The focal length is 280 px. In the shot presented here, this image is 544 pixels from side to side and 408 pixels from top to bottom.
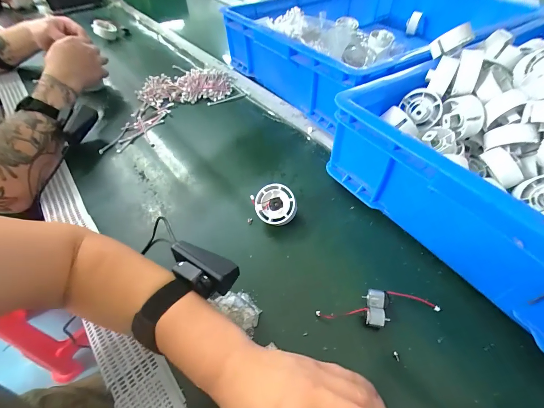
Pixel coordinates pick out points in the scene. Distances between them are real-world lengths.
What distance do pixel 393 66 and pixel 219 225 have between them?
1.147 ft

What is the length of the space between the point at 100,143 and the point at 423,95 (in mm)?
534

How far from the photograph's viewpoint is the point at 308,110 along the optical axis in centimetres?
52.3

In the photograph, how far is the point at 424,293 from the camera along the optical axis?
323 millimetres

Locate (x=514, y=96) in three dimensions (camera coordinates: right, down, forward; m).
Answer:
(0.290, -0.128, 0.327)

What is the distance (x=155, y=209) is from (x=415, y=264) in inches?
14.49

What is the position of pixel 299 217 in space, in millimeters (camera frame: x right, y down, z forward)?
(39, 20, 395)

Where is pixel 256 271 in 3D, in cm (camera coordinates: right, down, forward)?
(-2.0, 8.6, 35.0)

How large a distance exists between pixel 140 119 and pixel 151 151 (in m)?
0.10

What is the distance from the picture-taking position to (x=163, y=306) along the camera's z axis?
0.25 meters

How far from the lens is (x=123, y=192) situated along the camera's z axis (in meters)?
0.43

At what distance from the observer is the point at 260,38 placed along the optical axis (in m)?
0.52

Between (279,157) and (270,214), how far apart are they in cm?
13.8

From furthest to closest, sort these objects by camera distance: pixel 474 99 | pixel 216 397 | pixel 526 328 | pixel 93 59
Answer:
pixel 93 59
pixel 474 99
pixel 526 328
pixel 216 397

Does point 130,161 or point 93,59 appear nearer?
point 130,161

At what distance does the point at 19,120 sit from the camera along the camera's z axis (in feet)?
1.36

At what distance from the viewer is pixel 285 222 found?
38.7cm

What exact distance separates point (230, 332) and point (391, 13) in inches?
39.27

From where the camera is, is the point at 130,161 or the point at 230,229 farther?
the point at 130,161

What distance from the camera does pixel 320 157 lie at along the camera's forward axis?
1.525 ft

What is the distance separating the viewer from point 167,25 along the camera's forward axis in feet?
2.84

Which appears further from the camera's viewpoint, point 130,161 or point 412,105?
point 130,161

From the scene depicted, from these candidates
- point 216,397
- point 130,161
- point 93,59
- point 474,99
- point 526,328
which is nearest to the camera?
point 216,397
